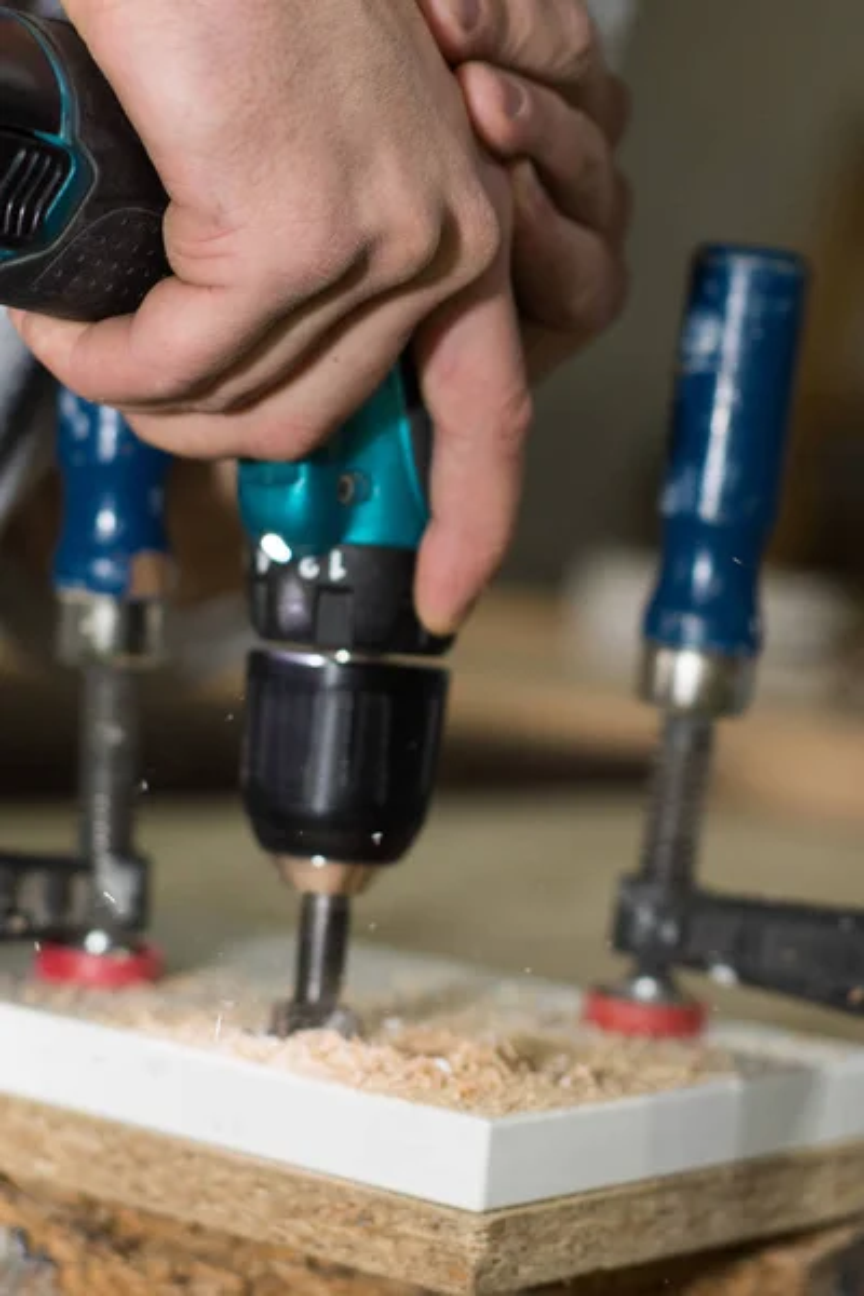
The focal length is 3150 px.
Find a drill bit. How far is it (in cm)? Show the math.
Position in the image: (318, 970)
Opposite edges: (309, 1029), (329, 895)
Span in the image = √((329 − 309)² + (1029 − 895)²) = 135 px
Physical span ≈ 3.0 cm
Distance = focal length × physical span ÷ span in the image = 3150 × 3.0 ÷ 135 = 70.0 cm
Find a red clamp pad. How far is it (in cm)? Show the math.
Position in the image: (98, 966)
Opposite edges: (33, 966), (163, 968)
Span in the image = √((163 − 33)² + (968 − 966)²) = 130 px
Physical span ≈ 3.1 cm
Distance = focal length × physical span ÷ span in the image = 3150 × 3.1 ÷ 130 = 75.1 cm
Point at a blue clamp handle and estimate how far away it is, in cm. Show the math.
Position in the image: (726, 446)
Opposite edges: (700, 649), (752, 251)
Span in the image = √((752 − 700)² + (649 − 251)²) = 401 px
Physical span ≈ 9.8 cm
Distance = focal length × physical span ÷ span in the image = 3150 × 9.8 ÷ 401 = 77.0 cm
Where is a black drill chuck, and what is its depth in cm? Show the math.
Position in the image: (340, 754)
Opposite edges: (329, 862), (351, 659)
Span in the image = √((351 − 329)² + (862 − 659)²) = 204 px
Physical span ≈ 4.4 cm
Distance = focal length × physical span ÷ span in the image = 3150 × 4.4 ÷ 204 = 67.9 cm
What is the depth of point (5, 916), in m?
0.75
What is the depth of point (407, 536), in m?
0.68
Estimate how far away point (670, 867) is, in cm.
79.1
